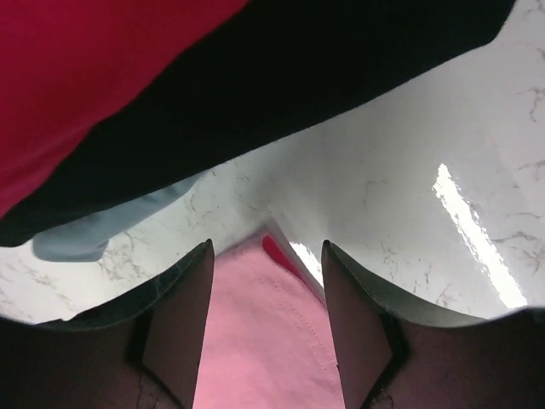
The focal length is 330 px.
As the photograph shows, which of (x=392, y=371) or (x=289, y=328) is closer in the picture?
(x=392, y=371)

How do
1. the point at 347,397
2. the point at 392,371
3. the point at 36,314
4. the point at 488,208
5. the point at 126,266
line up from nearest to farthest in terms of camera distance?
the point at 392,371 < the point at 347,397 < the point at 488,208 < the point at 126,266 < the point at 36,314

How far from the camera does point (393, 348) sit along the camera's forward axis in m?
0.063

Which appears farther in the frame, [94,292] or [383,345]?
[94,292]

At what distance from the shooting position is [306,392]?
189 millimetres

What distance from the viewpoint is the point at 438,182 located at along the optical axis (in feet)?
0.446

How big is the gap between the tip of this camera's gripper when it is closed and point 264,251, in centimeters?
2.2

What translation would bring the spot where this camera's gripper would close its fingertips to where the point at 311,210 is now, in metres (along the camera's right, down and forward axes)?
(0.021, -0.018, 0.008)

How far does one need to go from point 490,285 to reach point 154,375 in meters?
0.137

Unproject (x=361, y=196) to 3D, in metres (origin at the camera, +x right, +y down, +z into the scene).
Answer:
(0.040, -0.004, 0.148)

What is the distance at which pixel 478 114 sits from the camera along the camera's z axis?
0.409 ft

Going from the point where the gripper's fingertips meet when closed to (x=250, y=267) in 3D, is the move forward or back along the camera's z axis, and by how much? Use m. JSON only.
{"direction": "forward", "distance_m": 0.028}

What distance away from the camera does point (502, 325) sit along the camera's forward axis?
0.038 m

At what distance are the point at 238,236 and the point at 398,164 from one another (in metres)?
0.086

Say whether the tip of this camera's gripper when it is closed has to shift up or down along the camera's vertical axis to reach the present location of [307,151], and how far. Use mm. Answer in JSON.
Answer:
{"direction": "up", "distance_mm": 45}

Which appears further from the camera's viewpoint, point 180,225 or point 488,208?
point 180,225

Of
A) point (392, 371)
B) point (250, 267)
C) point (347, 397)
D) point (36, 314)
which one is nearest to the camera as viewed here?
point (392, 371)

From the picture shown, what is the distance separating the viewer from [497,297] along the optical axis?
0.141m

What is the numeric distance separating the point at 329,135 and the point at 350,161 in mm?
14

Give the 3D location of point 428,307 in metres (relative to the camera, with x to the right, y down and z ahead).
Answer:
(0.038, 0.024, 0.079)

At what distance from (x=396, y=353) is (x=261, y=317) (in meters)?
0.130

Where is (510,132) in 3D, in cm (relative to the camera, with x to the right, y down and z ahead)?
(8.9, -2.7, 12.3)

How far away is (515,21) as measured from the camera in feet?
0.372

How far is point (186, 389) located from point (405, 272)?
0.104m

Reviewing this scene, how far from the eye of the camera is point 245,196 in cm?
16.7

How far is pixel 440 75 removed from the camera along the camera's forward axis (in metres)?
0.125

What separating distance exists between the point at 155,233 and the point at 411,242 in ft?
0.451
